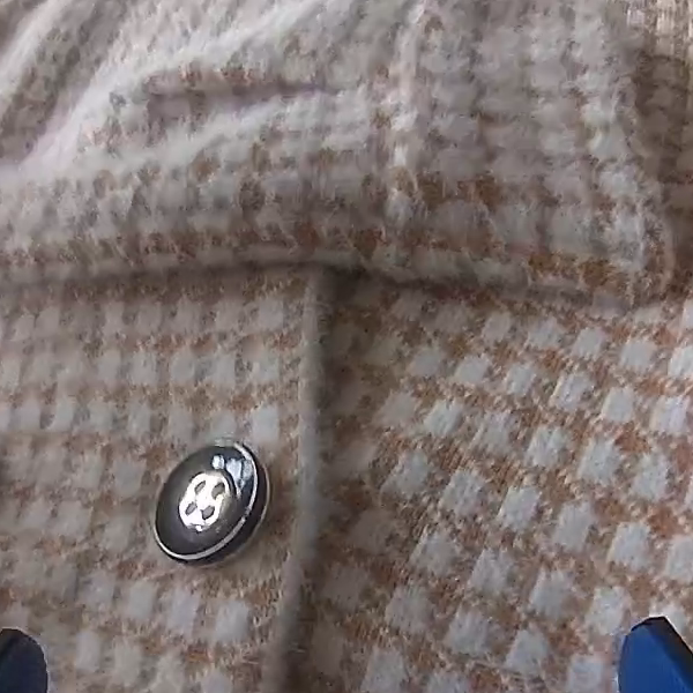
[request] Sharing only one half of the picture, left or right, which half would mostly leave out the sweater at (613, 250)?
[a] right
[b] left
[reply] b
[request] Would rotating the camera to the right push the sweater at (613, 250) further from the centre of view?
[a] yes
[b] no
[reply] b
